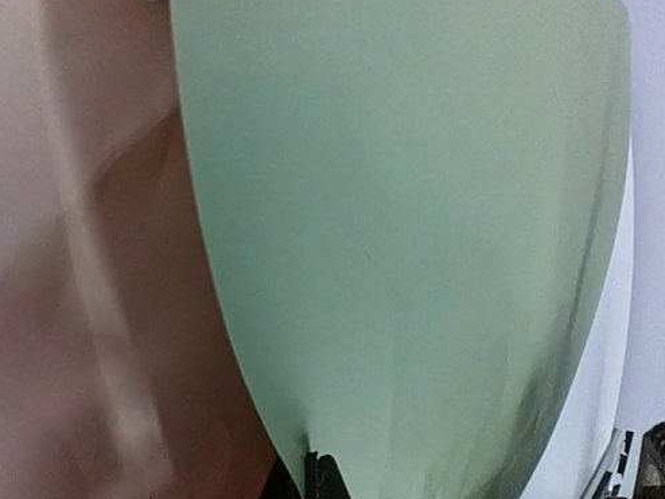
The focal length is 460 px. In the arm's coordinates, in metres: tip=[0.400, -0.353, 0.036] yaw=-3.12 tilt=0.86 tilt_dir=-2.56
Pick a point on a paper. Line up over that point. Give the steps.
Paper: pixel (405, 92)
Where the gripper would land: (236, 430)
Error right in the image ≈ 0.047 m
Error up in the image ≈ 0.093 m
Image right, in the arm's axes = (cos(yaw), sin(yaw)) = (cos(-3.12), sin(-3.12)) = (-1.000, -0.022)
Image up, in the arm's axes = (-sin(yaw), cos(yaw)) = (0.022, -1.000)
Move = error right × image right + error up × image up = 0.047 × (-1.000, -0.022) + 0.093 × (0.022, -1.000) = (-0.045, -0.094) m
Goal = tip + move = (0.400, -0.353) + (-0.045, -0.094) = (0.355, -0.447) m
Distance to move = √((-0.045)² + (-0.094)²) = 0.104 m
Lined up before moving (within 0.02 m)? 0.104 ≥ 0.02, so no
